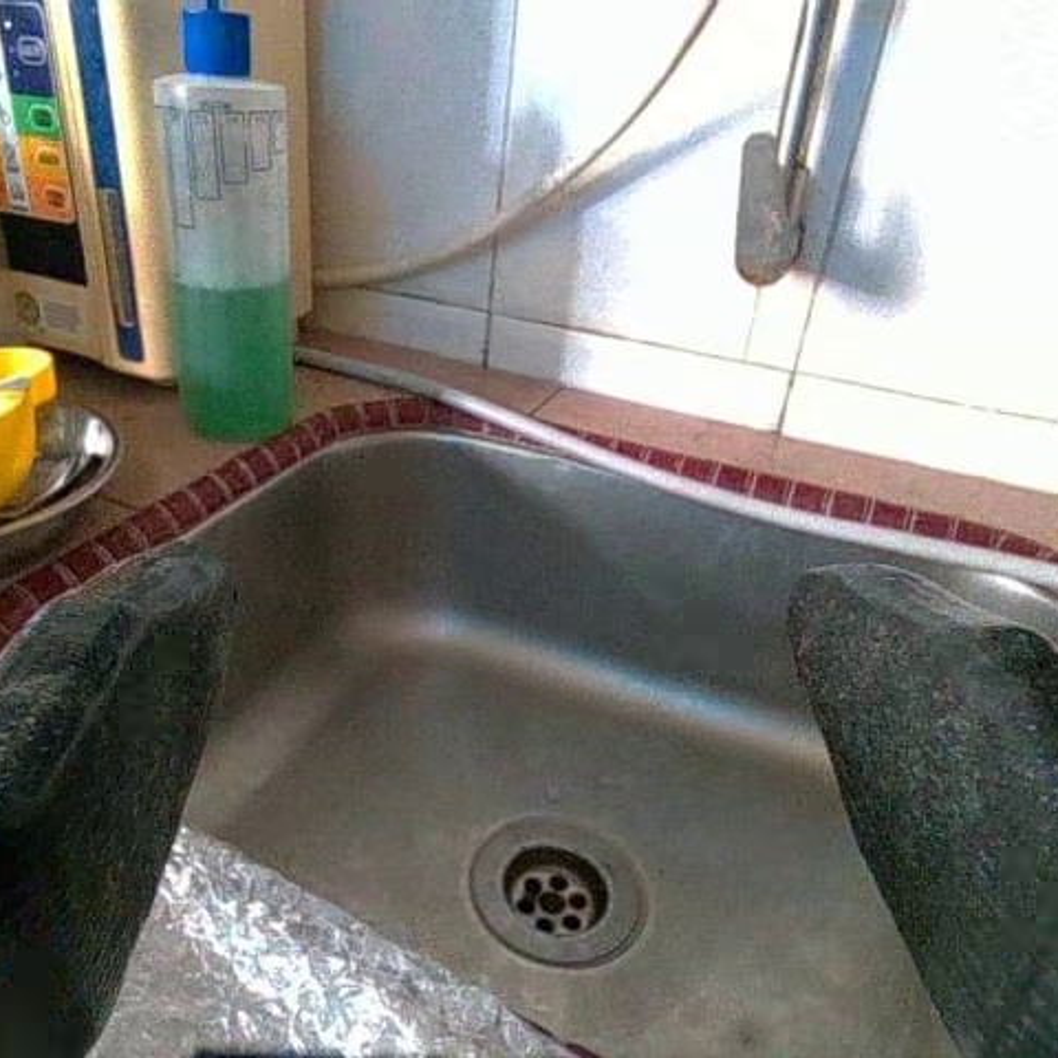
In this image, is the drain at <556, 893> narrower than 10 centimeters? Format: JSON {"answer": true}
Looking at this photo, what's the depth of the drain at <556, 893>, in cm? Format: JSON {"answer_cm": 43.9}
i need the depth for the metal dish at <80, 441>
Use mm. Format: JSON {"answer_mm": 394}
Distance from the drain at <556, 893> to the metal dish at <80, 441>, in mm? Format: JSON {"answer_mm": 315}
